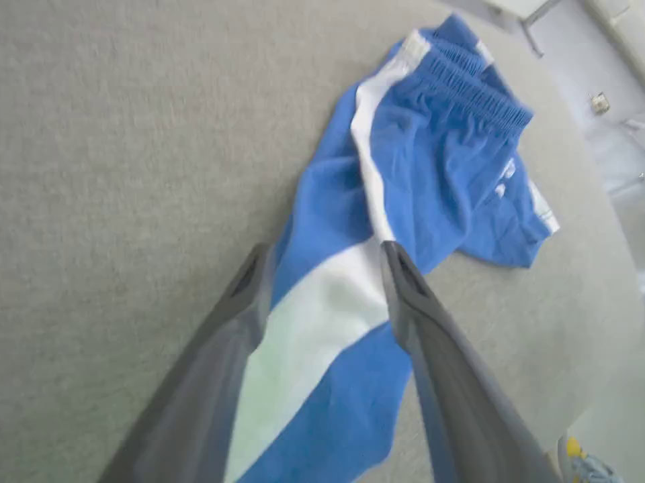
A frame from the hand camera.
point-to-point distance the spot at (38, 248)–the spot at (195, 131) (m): 0.083
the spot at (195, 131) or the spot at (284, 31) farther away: spot at (284, 31)
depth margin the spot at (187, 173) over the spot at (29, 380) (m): 0.045
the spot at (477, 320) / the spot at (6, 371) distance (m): 0.261
